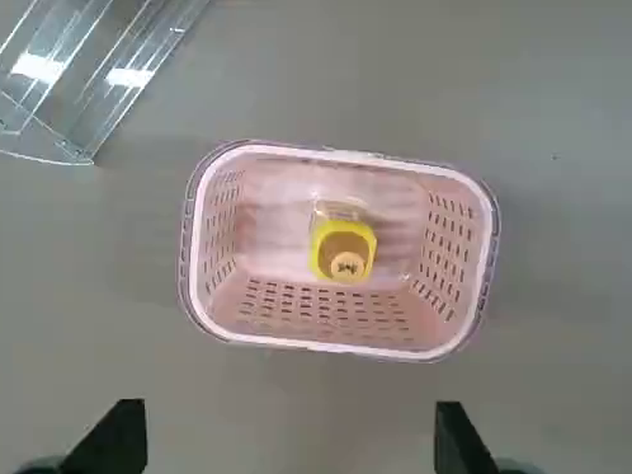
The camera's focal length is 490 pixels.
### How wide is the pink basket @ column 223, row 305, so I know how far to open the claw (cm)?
Roughly 19.9 cm

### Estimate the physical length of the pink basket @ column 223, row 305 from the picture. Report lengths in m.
Roughly 0.300 m

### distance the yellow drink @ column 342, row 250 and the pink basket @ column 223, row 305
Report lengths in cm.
Roughly 15.2 cm

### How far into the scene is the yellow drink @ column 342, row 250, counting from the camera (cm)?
Roughly 45.9 cm

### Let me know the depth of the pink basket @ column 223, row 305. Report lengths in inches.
Roughly 20.7 in

